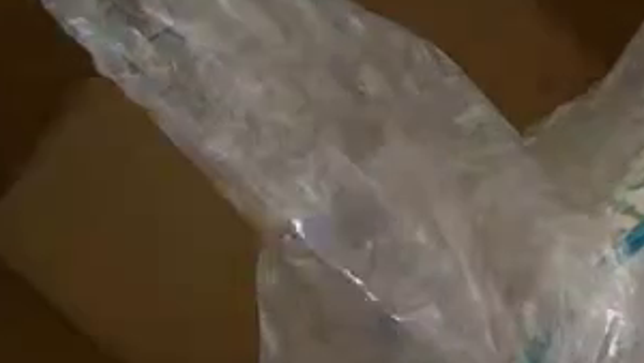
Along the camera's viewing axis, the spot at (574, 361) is 3.1 inches out.
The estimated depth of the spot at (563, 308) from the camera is 3.3 inches.
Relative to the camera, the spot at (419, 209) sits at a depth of 3.7 inches.
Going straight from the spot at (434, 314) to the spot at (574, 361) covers 0.7 inches.
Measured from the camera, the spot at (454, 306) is 3.4 inches away.
